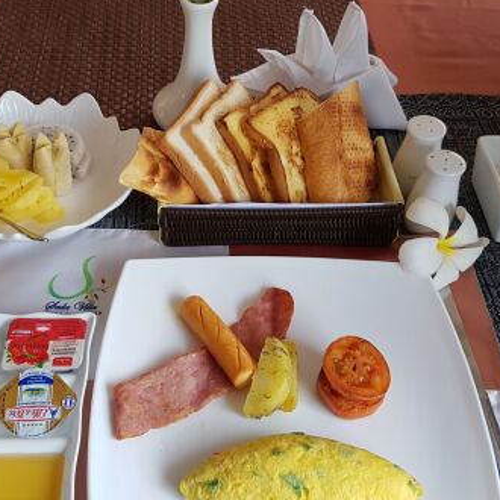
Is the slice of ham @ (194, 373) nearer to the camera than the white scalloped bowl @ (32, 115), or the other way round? the slice of ham
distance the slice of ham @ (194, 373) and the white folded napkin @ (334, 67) 0.311 meters
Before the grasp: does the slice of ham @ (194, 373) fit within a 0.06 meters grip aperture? yes
